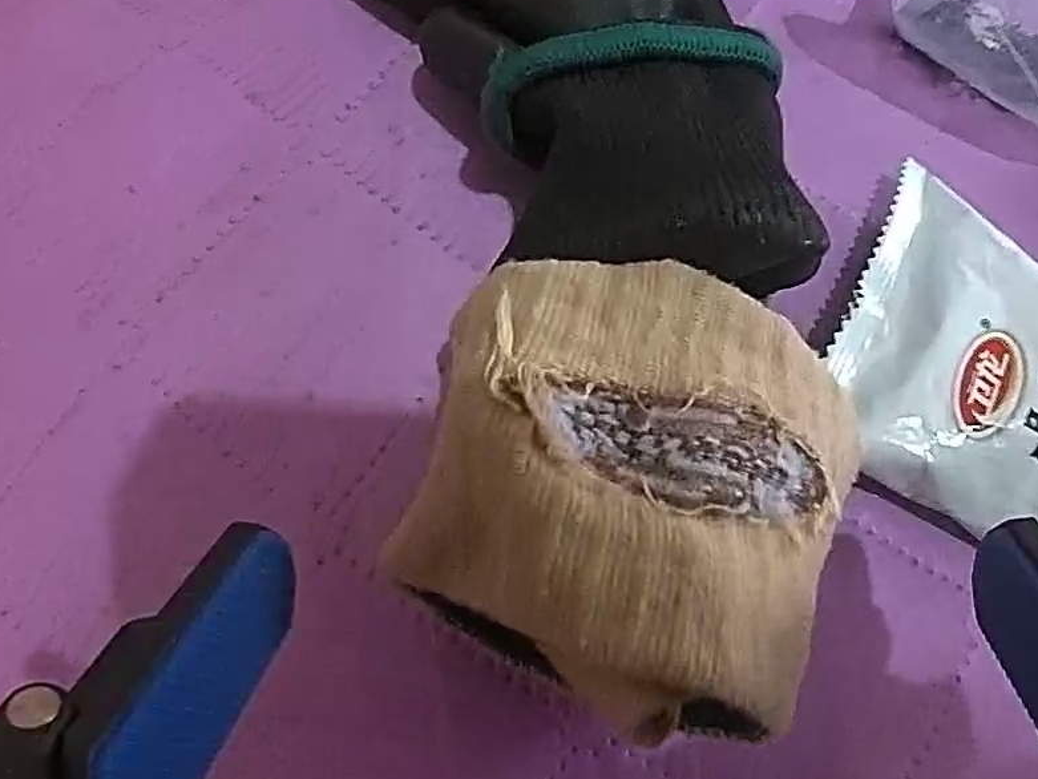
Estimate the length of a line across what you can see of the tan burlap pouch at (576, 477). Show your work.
True span ≈ 5.9 cm
Edge pixels: (438, 435), (825, 554)
Span in pixels = √((825 − 438)² + (554 − 435)²) = 405 px
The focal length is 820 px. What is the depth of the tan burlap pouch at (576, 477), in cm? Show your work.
Depth = focal length × true span ÷ span in pixels = 820 × 5.9 ÷ 405 = 11.9 cm
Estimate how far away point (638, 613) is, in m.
0.097
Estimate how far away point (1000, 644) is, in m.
0.098
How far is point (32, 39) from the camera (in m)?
0.172
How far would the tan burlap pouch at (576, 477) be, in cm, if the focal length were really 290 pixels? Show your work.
Depth = focal length × true span ÷ span in pixels = 290 × 5.9 ÷ 405 = 4.2 cm
